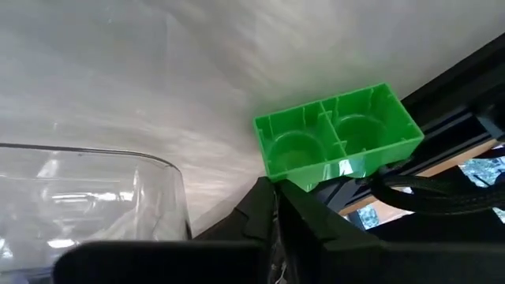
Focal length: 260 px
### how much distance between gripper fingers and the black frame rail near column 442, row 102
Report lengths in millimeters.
82

